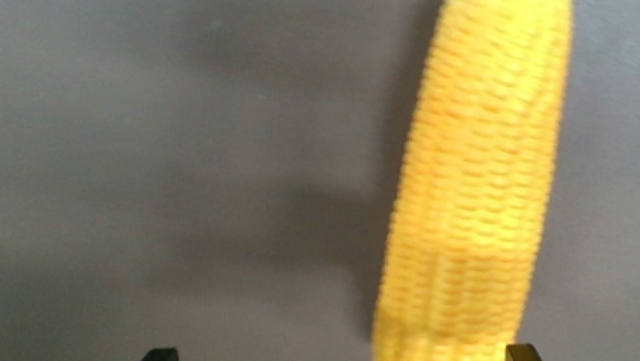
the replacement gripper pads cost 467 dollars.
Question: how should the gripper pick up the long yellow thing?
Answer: gently, across its narrow width

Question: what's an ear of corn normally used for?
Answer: eating as food

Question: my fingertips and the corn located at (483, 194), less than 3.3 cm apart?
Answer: no

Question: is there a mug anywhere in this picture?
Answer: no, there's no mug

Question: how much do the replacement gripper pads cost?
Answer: they cost 467 dollars.

